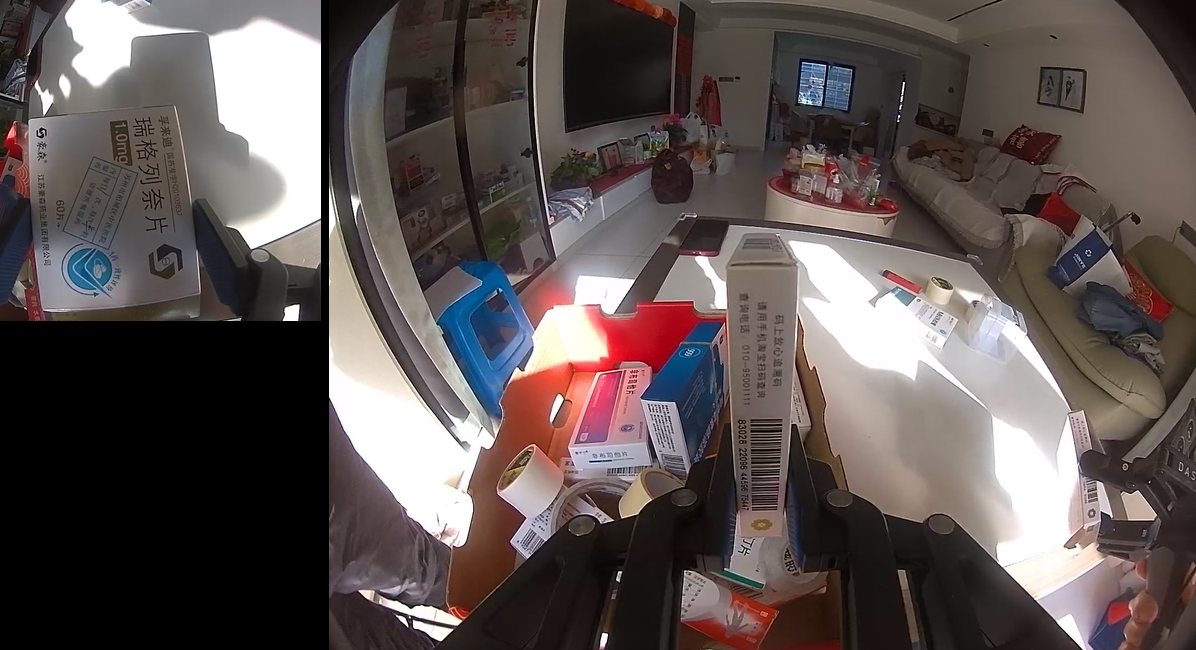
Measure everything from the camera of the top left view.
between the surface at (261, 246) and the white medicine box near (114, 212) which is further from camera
My answer is the surface at (261, 246).

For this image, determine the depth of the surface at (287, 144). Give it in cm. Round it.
Around 17 cm.

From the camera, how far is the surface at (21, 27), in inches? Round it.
It's roughly 88 in from the lens.

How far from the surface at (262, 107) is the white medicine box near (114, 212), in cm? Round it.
I get 14 cm.

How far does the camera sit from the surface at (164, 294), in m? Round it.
The camera is 0.10 m from the surface at (164, 294).

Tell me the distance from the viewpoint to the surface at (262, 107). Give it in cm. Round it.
The surface at (262, 107) sits about 19 cm away.

